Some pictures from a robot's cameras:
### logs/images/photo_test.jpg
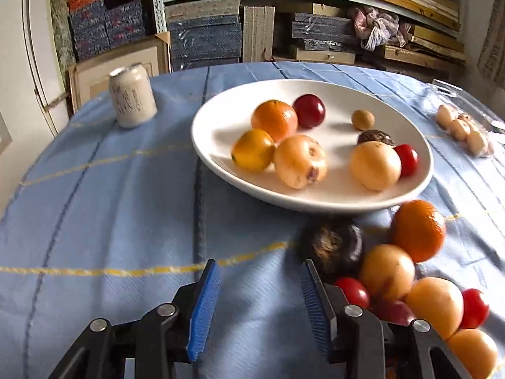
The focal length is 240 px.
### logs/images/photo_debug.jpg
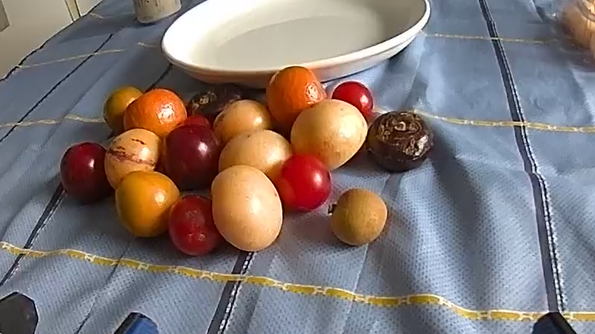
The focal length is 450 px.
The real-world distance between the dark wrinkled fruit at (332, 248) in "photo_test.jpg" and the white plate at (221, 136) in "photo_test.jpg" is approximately 169 millimeters.
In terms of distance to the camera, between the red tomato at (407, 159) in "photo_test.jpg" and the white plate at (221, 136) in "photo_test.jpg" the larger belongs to the white plate.
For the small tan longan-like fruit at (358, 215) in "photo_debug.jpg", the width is 29 millimeters.
